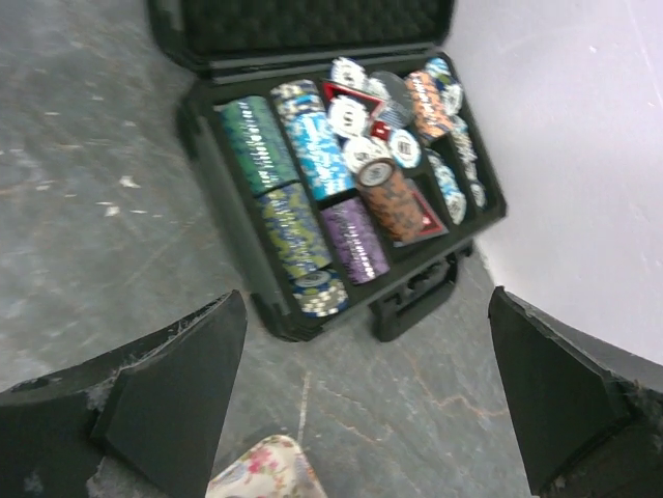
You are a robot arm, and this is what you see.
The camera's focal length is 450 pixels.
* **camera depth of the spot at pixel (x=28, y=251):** 30.3 cm
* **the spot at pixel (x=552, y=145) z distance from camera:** 47.2 cm
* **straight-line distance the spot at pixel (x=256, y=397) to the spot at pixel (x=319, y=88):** 26.5 cm
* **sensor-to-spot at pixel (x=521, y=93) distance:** 47.8 cm
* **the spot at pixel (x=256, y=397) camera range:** 36.7 cm
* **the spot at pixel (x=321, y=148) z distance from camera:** 37.0 cm
